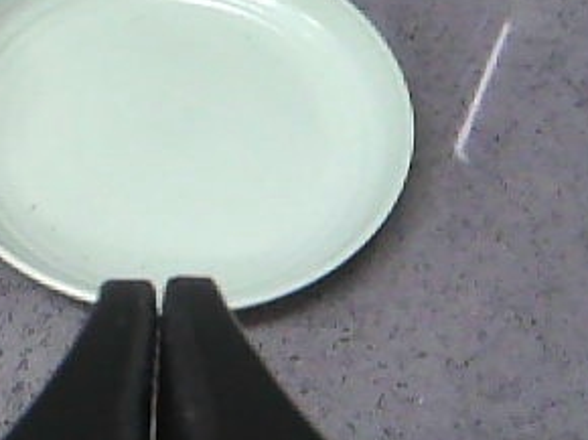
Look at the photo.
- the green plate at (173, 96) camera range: 43.4 cm.
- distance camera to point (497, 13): 50.4 cm.
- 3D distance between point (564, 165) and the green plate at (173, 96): 17.1 cm.
